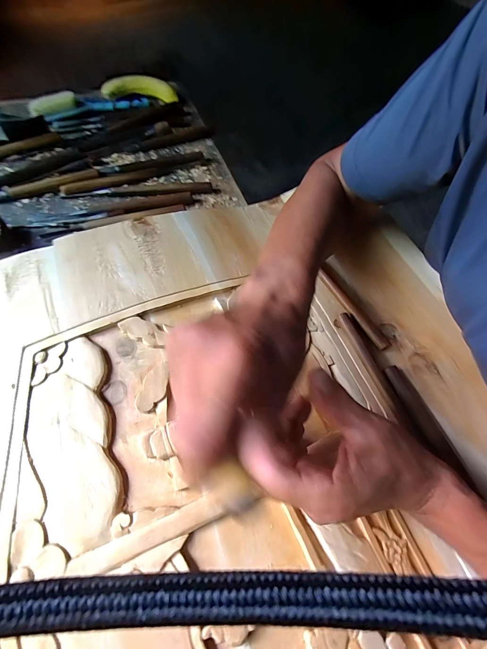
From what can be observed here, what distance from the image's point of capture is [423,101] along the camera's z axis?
0.234 metres

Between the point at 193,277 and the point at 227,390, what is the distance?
24.1cm

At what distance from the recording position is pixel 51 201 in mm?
479

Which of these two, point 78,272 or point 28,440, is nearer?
point 28,440

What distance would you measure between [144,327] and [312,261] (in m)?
0.189

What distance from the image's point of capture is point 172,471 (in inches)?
9.91

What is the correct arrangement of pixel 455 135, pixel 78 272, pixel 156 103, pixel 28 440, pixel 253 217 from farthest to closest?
pixel 156 103 > pixel 253 217 > pixel 78 272 > pixel 28 440 > pixel 455 135

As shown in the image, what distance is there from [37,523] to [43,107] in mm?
711

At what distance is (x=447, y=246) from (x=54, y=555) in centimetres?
45.5

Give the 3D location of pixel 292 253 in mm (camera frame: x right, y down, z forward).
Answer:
(43, -63, 248)

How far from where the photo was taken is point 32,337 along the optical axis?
0.294 m

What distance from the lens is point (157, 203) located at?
0.471 meters

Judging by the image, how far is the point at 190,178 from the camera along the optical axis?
524mm

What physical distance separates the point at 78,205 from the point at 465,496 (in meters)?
0.616

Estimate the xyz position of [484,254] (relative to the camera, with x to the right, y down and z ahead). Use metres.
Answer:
(0.216, -0.062, 0.251)

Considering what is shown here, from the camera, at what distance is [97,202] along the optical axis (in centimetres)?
48.4

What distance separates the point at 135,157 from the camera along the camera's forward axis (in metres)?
0.544

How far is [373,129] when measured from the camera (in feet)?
0.908

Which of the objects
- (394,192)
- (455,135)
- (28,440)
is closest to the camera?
(455,135)

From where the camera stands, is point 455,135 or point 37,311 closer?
point 455,135

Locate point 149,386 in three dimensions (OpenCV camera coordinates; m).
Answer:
(-0.093, 0.061, 0.278)

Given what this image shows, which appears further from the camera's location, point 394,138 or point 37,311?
point 37,311

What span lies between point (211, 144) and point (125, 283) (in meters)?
0.409
